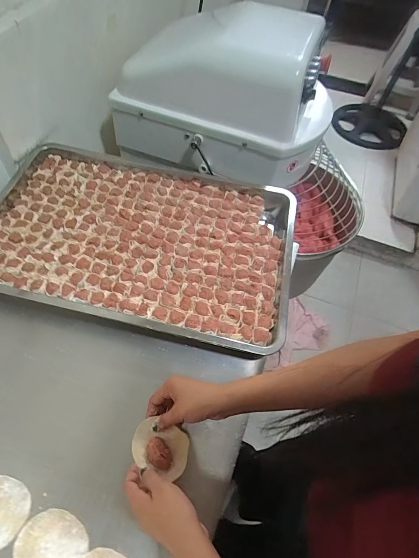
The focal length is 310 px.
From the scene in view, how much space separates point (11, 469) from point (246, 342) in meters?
0.38

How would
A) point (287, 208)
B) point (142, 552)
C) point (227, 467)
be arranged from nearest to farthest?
point (142, 552) → point (227, 467) → point (287, 208)

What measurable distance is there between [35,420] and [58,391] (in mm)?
50

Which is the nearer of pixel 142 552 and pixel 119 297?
pixel 142 552

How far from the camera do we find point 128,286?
54.6 centimetres

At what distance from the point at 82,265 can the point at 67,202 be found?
0.552 feet

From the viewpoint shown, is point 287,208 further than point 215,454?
Yes

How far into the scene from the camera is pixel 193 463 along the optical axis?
1.392 feet

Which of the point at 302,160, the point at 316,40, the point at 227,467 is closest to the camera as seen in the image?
the point at 227,467

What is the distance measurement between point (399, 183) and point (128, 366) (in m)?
1.53

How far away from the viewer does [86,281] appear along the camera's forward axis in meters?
0.54

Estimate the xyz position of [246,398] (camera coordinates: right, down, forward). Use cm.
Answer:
(4.4, 15.1, 38.6)

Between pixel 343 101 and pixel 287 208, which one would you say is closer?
pixel 287 208

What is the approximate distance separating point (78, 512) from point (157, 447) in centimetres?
13.2

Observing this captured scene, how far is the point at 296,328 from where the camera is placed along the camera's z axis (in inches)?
55.74

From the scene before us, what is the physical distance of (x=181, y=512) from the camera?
0.31m

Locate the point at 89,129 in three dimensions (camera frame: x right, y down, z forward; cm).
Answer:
(-33.9, -41.4, 88.8)

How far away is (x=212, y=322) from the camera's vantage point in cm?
52.5

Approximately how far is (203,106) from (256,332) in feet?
1.94

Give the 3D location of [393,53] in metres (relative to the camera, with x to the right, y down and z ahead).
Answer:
(1.054, -1.290, 2.041)

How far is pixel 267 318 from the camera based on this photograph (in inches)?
21.18

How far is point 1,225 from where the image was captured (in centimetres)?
58.1

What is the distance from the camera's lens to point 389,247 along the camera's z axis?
1.64 m
